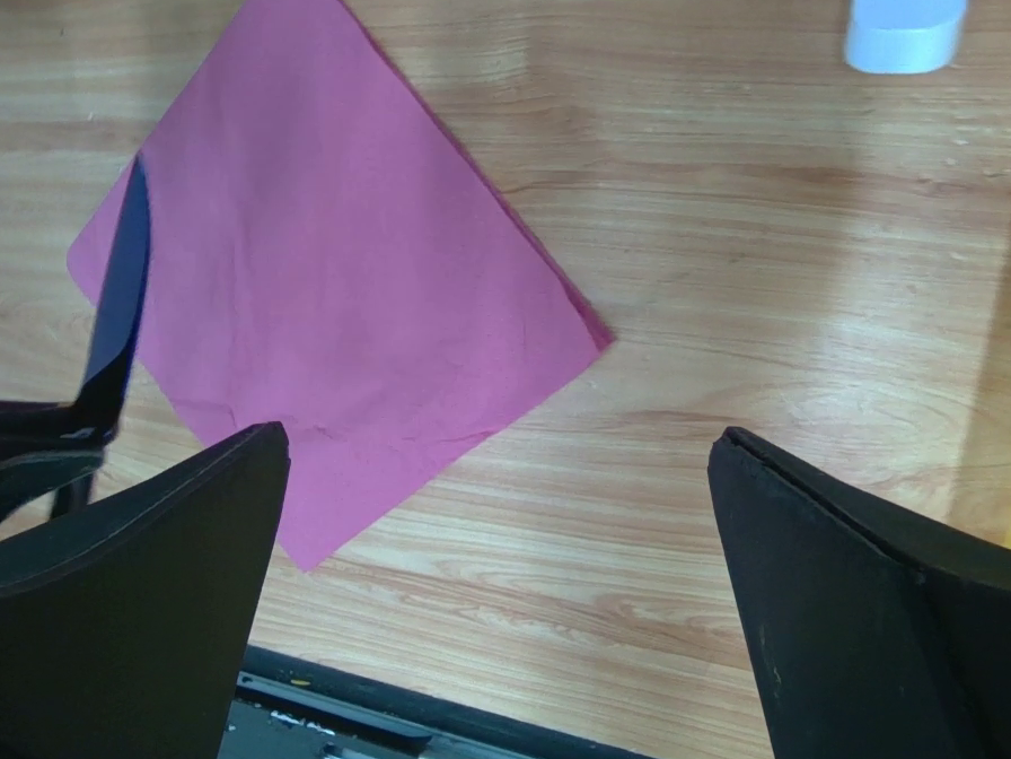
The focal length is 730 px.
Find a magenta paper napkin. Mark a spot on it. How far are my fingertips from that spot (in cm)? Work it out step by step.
Where the fingertips would meet: pixel (493, 444), depth ≈ 14.9 cm
Magenta paper napkin: pixel (367, 315), depth ≈ 31.4 cm
Ahead = object depth - fingertip depth = 31.4 - 14.9 = 16.5 cm
Right of the fingertips ≈ -5.5 cm
Down from the fingertips ≈ -3.6 cm
Distance = √(ahead² + right² + down²) = √(16.5² + (-5.5)² + (-3.6)²) = 17.8 cm
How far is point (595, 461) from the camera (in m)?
0.299
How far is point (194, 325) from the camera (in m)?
0.348
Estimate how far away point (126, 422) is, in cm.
38.3
